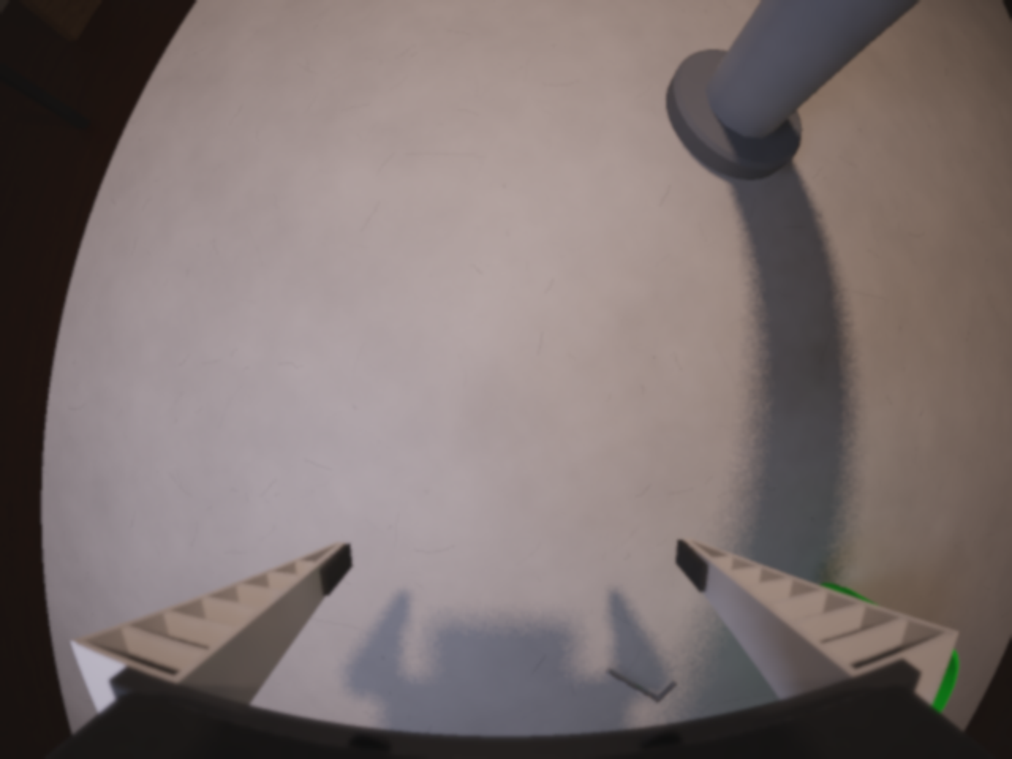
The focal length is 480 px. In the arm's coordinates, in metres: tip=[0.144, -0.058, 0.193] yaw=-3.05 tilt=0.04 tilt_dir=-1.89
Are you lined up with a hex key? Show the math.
Hex key: at (639, 688)
Going straight down, the gripper lands at: (509, 482)
Error right in the picture ≈ 0.077 m
Error up in the picture ≈ -0.135 m
Picture right, in the arm's axes = (cos(yaw), sin(yaw)) = (cos(-3.05), sin(-3.05)) = (-0.996, -0.091)
Picture up, in the arm's axes = (-sin(yaw), cos(yaw)) = (0.091, -0.996)
Move = error right × picture right + error up × picture up = 0.077 × (-0.996, -0.091) + (-0.135) × (0.091, -0.996) = (-0.089, 0.127) m
Goal = tip + move = (0.144, -0.058) + (-0.089, 0.127) = (0.055, 0.069) m
Length of the move = √((-0.089)² + 0.127²) = 0.155 m
Lined up (within 0.02 m)? 0.155 ≥ 0.02, so no
